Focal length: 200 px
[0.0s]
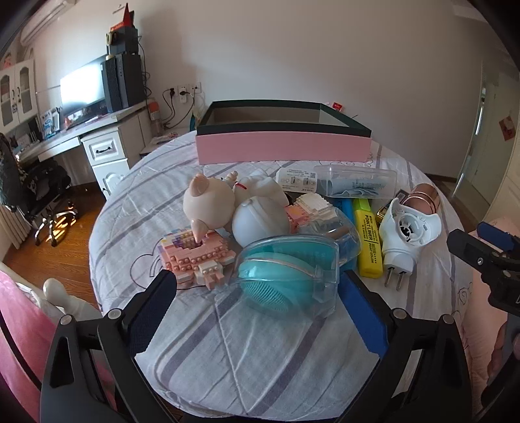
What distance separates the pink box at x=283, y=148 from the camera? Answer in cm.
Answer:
28.6 centimeters
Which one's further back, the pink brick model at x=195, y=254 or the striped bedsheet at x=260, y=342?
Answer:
the pink brick model
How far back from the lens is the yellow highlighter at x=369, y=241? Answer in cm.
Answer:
15.5 centimeters
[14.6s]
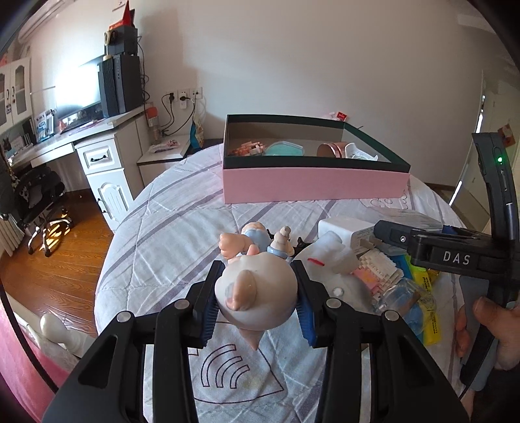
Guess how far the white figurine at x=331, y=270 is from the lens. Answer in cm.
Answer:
12.1 centimeters
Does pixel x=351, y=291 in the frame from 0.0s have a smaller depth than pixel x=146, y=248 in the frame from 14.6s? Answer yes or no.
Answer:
yes
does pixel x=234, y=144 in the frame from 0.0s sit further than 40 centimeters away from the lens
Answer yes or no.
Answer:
no
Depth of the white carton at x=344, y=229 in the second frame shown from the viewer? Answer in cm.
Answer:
15.9 centimeters
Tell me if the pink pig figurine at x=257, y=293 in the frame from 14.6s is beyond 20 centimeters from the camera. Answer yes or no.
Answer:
no
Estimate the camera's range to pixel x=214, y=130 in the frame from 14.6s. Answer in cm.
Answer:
133.3 centimeters
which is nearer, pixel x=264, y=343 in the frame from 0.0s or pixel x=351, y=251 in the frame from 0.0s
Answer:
pixel x=264, y=343 in the frame from 0.0s
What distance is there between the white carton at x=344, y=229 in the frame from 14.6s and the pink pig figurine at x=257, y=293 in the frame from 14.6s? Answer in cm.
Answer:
11.1 centimeters
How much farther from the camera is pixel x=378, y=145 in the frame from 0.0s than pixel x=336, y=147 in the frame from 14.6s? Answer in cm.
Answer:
10.0 centimeters
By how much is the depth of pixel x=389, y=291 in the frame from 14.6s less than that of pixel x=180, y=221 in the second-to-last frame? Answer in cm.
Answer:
6.6 centimeters
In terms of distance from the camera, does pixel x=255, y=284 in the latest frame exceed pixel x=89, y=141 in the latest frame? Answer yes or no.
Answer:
no
